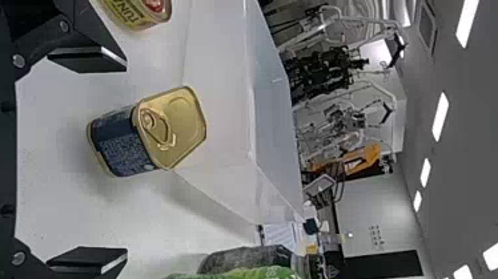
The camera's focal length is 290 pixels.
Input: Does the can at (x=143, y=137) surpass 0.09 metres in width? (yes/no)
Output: No.
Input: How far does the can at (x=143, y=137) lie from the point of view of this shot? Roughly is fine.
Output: ~0.20 metres.
